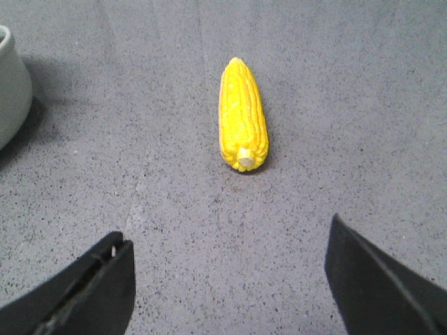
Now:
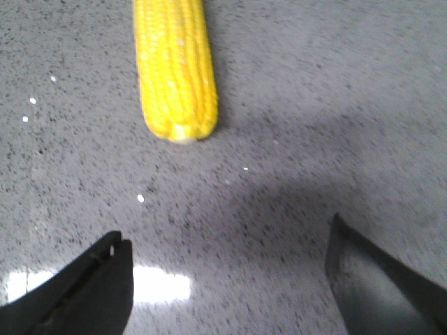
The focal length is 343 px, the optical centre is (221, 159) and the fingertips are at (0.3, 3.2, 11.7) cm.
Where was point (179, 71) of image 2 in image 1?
[246, 118]
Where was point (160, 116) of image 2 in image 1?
[232, 141]
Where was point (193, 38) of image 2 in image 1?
[255, 107]
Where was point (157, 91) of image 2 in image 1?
[231, 128]
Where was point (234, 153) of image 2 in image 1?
[278, 183]
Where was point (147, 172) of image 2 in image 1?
[214, 190]
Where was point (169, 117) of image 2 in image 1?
[238, 141]
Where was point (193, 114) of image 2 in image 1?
[253, 140]
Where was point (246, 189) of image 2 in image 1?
[288, 205]
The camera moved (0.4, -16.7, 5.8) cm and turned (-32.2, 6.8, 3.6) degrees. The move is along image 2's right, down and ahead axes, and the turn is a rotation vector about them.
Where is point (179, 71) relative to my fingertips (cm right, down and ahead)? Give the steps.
In image 1: (246, 118)
Lens distortion: small
With the camera's turn undone = (246, 118) rotated by (32.2, -6.8, -3.6) degrees = (195, -119)
Parallax in y = -119 - 71 = -190 px
Pixels from centre = -119 - 159 = -278 px
Depth = (focal length * move down - pixels from centre * move ahead) / parallax = (343 * (-16.7) - (-278) * 5.8) / (-190) = (-5728.1 - (-1612.4)) / (-190) = -4115.7 / (-190) = 21.7 cm
Right of the camera = (x - centre x) * depth / focal length = (179 - 221) * 21.7 / 343 = -2.7 cm
Down from the camera = (y - centre y) * depth / focal length = (71 - 159) * 21.7 / 343 = -5.6 cm
From the fingertips = (right, down, depth) - fingertips = (-2.7, -5.6, 21.7) - (0.3, 3.2, 11.7) = (-3.0, -8.8, 10.0) cm
Would closing now pinch that exact spot? no
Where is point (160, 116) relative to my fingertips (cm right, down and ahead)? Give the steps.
In image 1: (232, 141)
Lens distortion: small
With the camera's turn undone = (232, 141) rotated by (32.2, -6.8, -3.6) degrees = (179, -83)
Parallax in y = -83 - 116 = -199 px
Pixels from centre = -83 - 159 = -242 px
Depth = (focal length * move down - pixels from centre * move ahead) / parallax = (343 * (-16.7) - (-242) * 5.8) / (-199) = (-5728.1 - (-1403.6)) / (-199) = -4324.5 / (-199) = 21.7 cm
Right of the camera = (x - centre x) * depth / focal length = (160 - 221) * 21.7 / 343 = -3.9 cm
Down from the camera = (y - centre y) * depth / focal length = (116 - 159) * 21.7 / 343 = -2.7 cm
From the fingertips = (right, down, depth) - fingertips = (-3.9, -2.7, 21.7) - (0.3, 3.2, 11.7) = (-4.2, -5.9, 10.0) cm
Would closing now pinch that exact spot? no
